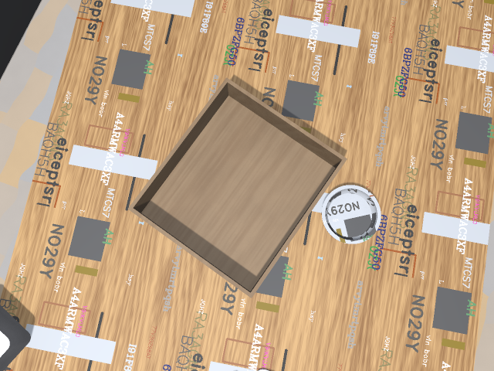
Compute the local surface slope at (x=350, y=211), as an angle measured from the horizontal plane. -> 0°.
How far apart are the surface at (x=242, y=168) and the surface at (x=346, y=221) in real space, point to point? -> 10.7 cm.
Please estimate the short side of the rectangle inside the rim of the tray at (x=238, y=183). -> 12.2 cm.
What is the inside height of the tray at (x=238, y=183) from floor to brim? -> 3.4 cm.
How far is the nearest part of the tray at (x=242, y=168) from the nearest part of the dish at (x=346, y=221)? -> 0.5 cm.
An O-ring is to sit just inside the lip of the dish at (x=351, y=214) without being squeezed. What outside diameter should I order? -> 4.7 cm.
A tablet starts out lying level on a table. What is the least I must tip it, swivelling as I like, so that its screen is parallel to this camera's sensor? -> 10°.
